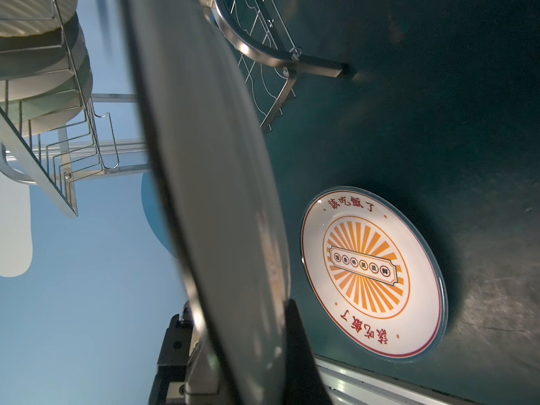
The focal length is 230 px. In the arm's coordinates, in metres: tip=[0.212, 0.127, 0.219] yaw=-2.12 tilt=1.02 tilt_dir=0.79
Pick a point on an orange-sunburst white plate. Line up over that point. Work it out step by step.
Orange-sunburst white plate: pixel (368, 259)
Going straight down, the gripper lands at: (464, 215)
Error right in the image ≈ -0.079 m
Error up in the image ≈ -0.079 m
Image right, in the arm's axes = (cos(yaw), sin(yaw)) = (cos(-2.12), sin(-2.12)) = (-0.522, -0.853)
Image up, in the arm's axes = (-sin(yaw), cos(yaw)) = (0.853, -0.522)
Move = error right · image right + error up · image up = -0.079 · (-0.522, -0.853) + (-0.079) · (0.853, -0.522) = (-0.026, 0.109) m
Goal = tip + move = (0.212, 0.127) + (-0.026, 0.109) = (0.186, 0.236) m
Length of the move = √((-0.026)² + 0.109²) = 0.112 m
Lined up already (within 0.02 m)? 0.112 ≥ 0.02, so no
